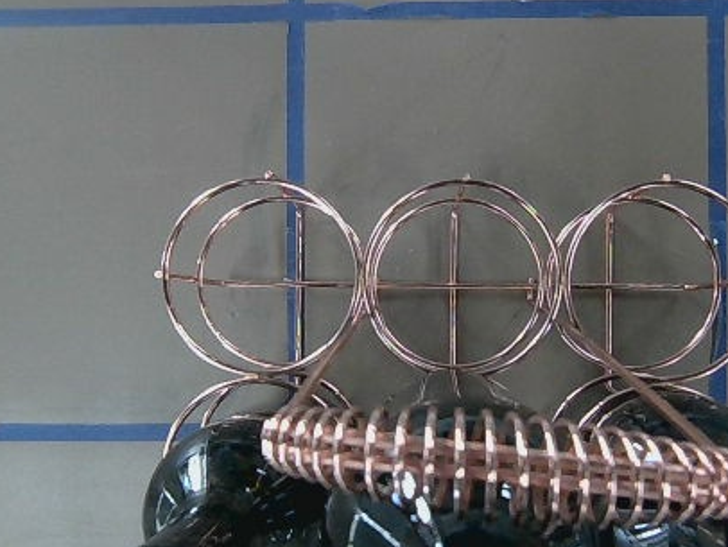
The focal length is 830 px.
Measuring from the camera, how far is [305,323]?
47.7 cm

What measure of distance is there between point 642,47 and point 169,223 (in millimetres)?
287

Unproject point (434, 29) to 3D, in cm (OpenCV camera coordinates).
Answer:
(4.0, -13.8, 47.5)

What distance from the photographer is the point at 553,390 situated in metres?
0.461

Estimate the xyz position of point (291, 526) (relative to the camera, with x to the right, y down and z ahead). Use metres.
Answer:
(-0.026, 0.091, 0.295)

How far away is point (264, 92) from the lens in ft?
1.586

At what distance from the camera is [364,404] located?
47.3 cm

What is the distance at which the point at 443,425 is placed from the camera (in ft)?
0.519

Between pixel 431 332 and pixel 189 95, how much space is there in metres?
0.193

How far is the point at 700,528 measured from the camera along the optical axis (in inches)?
9.79

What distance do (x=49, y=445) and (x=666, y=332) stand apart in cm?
36.0

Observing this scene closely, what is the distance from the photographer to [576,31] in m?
0.468

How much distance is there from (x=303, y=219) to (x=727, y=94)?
249 millimetres

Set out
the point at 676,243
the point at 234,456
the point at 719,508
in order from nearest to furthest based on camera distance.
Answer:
the point at 719,508 → the point at 234,456 → the point at 676,243

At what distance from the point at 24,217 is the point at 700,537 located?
403 millimetres

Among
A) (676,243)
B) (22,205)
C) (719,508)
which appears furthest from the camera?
(22,205)

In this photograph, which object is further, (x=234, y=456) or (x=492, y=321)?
(x=492, y=321)

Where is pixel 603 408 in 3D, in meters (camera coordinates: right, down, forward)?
(0.103, 0.058, 0.350)

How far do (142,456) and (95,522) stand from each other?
0.156 ft

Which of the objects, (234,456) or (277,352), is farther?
(277,352)

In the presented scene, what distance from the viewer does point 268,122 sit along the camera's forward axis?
0.483 m

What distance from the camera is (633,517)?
152mm
